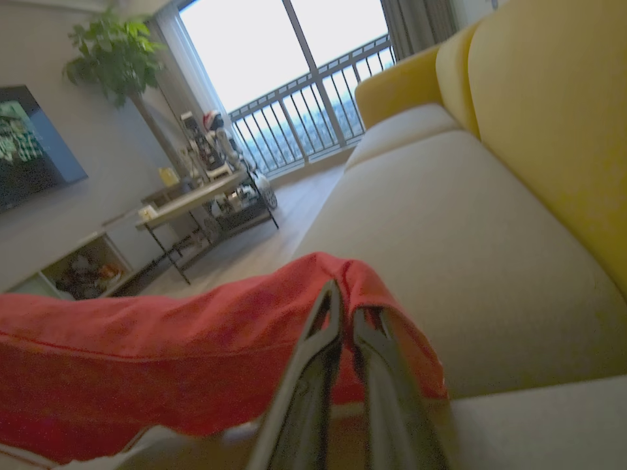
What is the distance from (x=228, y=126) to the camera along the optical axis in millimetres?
3843

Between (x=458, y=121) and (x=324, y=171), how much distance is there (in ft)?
7.361

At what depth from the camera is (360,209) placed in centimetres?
79.7

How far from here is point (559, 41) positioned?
442 millimetres

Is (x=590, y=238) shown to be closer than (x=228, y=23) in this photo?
Yes

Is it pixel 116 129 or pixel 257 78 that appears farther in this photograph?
pixel 257 78

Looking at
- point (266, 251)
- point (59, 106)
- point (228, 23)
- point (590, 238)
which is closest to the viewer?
point (590, 238)

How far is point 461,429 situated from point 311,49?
3829mm

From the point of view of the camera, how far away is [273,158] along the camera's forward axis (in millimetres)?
4050

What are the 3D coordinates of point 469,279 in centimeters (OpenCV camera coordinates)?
(20.0, 5.7, 39.4)

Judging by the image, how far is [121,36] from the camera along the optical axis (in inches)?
114.72

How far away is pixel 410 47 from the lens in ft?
9.844

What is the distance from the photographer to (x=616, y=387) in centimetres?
19.7

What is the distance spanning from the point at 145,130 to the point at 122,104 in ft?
0.909

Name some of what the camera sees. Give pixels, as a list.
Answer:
- red garment (121,365)

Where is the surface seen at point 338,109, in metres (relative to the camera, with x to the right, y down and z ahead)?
(0.280, -1.358, 3.618)

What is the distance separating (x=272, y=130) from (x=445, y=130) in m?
2.897

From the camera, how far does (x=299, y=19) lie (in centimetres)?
337.2
